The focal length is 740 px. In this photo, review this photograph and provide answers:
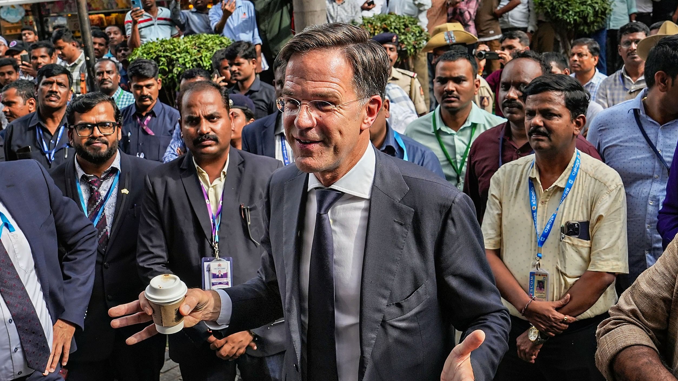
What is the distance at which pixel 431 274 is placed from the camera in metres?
2.63

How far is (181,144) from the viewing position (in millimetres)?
6366

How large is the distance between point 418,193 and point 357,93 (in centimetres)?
42

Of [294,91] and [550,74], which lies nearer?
[294,91]

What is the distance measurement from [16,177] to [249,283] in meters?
1.60

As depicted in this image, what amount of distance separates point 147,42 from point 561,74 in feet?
17.5

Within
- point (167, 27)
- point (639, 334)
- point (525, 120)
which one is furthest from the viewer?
point (167, 27)

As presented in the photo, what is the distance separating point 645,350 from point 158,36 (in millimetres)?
9307

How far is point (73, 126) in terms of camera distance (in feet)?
15.4

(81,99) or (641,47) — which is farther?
(641,47)

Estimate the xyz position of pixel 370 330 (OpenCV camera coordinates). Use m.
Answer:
(0.11, 0.48, 2.54)

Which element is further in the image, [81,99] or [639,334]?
[81,99]

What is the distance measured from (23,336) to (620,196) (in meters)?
3.05

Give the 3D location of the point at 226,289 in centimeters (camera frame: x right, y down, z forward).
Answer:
(-45, 40, 300)

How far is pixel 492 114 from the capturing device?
5.41 meters

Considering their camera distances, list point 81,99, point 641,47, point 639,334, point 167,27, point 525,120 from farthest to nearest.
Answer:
point 167,27
point 641,47
point 81,99
point 525,120
point 639,334

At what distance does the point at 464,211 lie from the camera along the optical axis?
2616 mm

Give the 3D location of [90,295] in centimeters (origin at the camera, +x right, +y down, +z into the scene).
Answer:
(-138, 58, 422)

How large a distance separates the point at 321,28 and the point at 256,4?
866 centimetres

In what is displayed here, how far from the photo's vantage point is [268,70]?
1056 centimetres

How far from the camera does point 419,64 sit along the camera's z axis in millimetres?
9465

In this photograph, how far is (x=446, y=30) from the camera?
831cm

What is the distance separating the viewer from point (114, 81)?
767 cm
